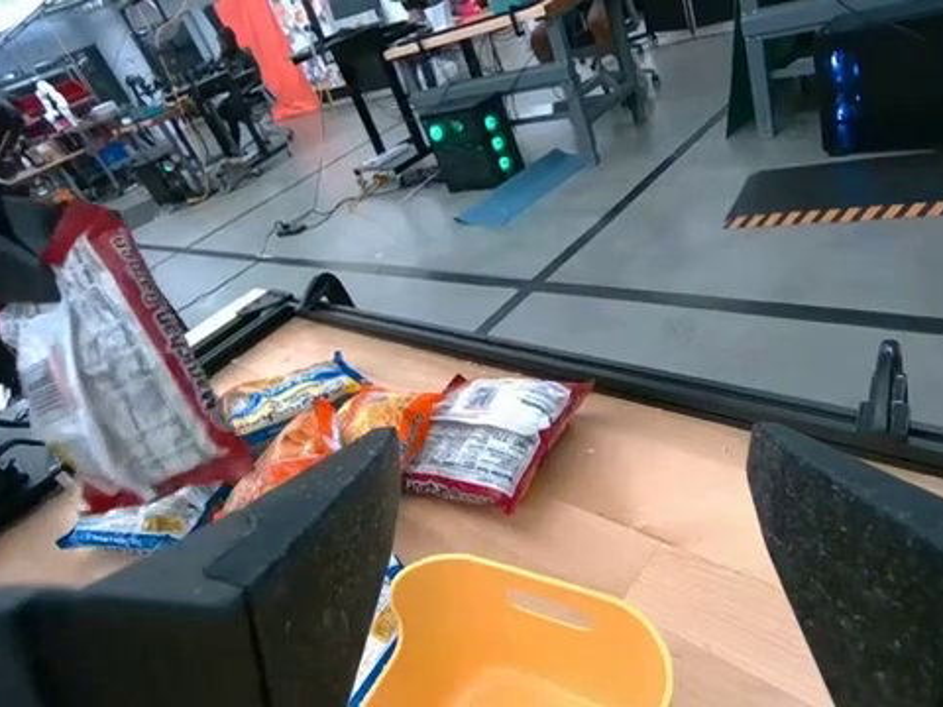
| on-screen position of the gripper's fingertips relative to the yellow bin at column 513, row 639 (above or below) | above |
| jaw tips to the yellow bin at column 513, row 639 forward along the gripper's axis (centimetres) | 13.0 |
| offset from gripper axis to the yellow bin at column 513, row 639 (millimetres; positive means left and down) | [11, 169] |
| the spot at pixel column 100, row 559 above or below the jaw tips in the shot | below |
